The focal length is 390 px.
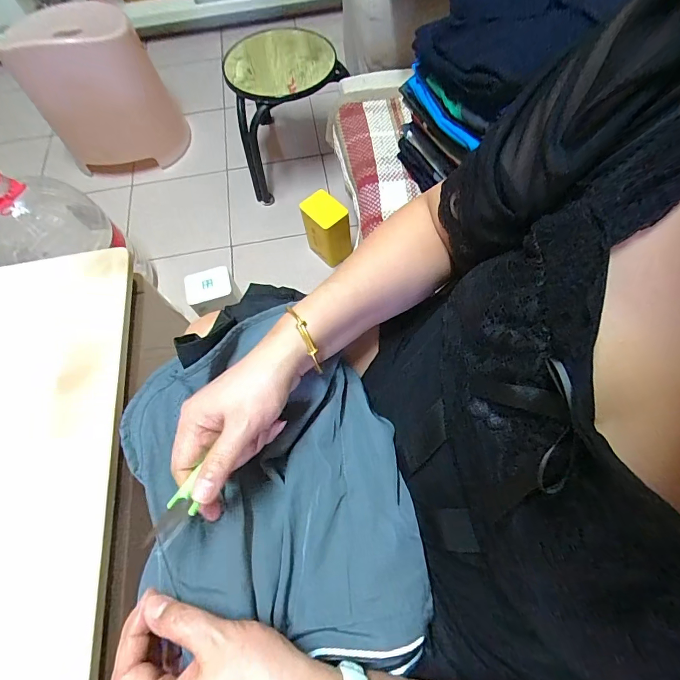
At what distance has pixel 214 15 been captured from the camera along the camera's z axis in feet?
4.969

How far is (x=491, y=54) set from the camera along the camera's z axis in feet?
1.444

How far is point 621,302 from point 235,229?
113.0 centimetres

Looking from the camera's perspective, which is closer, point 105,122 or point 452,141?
point 452,141

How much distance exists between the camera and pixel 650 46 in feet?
0.593

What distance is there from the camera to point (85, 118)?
116.6 cm

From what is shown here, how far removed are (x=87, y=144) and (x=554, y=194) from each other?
147.8 cm

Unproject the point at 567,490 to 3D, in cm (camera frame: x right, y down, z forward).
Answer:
(11.8, 7.7, 20.6)

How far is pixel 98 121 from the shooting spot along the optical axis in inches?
46.85

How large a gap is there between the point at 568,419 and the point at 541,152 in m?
0.169

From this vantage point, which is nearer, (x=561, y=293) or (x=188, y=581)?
(x=561, y=293)

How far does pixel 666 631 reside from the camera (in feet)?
0.587

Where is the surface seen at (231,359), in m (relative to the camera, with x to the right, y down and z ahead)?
(-0.105, 0.018, 0.383)

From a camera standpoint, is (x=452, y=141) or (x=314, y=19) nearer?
(x=452, y=141)

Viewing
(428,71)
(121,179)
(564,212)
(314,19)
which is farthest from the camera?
(314,19)

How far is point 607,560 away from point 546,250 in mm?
167

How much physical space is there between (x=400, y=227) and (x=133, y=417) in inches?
12.42

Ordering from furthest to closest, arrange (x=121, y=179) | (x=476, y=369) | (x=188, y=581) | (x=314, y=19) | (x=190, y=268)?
(x=314, y=19) → (x=121, y=179) → (x=190, y=268) → (x=188, y=581) → (x=476, y=369)

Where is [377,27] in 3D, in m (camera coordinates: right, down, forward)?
(0.079, -0.655, 0.776)

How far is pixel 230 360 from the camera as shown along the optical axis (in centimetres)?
38.3

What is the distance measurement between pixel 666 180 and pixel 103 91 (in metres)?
1.433

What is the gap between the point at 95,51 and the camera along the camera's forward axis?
1011mm

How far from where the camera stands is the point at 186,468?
0.307 meters
